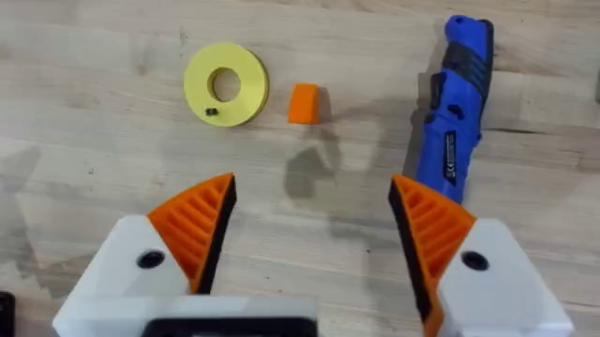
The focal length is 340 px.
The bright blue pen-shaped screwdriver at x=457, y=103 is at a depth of 321 mm.
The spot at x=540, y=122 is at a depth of 353 mm.
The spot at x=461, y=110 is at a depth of 321 mm.
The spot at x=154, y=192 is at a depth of 403 mm.
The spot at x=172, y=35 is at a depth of 382 mm.
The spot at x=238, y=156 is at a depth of 388 mm.
